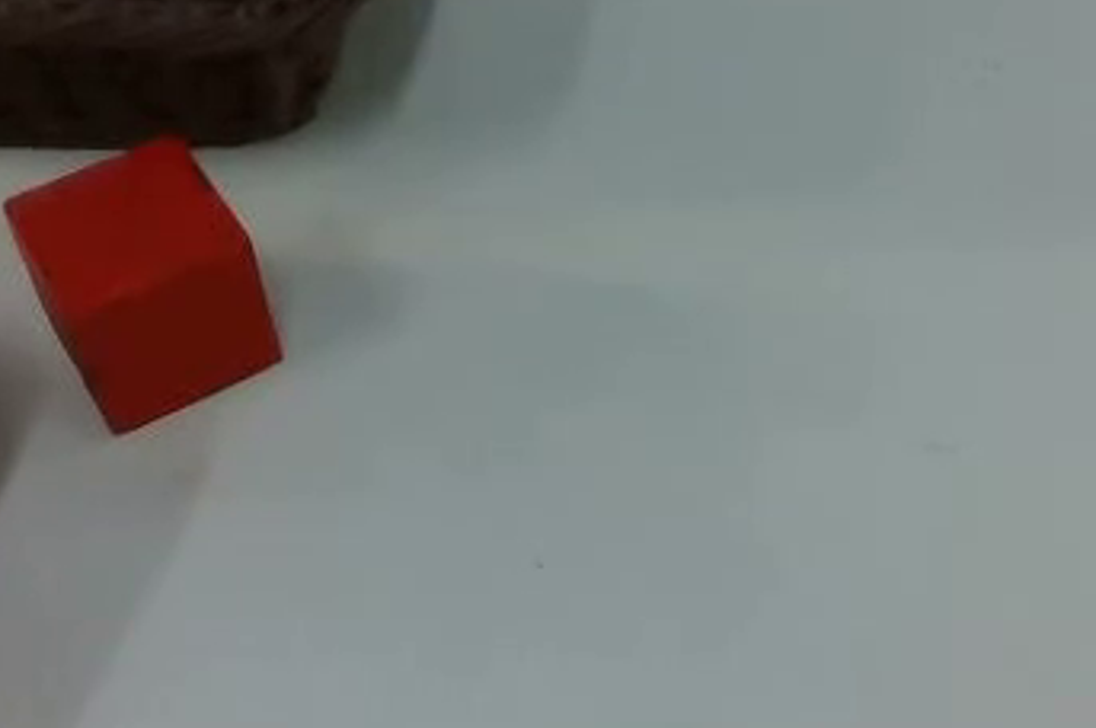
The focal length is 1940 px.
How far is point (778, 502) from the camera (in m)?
0.484
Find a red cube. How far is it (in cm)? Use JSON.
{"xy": [142, 266], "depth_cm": 48.6}
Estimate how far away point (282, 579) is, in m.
0.479
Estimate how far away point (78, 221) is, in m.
0.498
